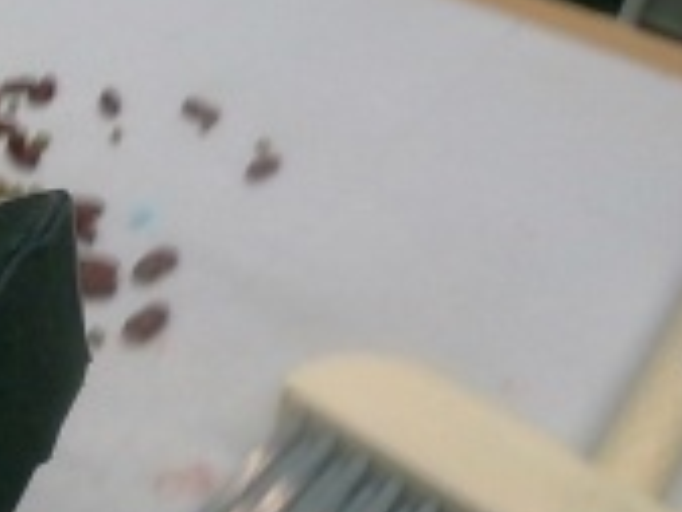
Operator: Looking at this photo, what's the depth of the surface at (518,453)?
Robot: 0.212 m
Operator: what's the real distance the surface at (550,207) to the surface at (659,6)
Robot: 1.486 m
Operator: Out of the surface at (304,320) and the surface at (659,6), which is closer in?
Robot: the surface at (304,320)
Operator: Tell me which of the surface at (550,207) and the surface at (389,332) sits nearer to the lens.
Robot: the surface at (389,332)
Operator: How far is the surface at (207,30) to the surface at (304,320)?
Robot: 0.193 m
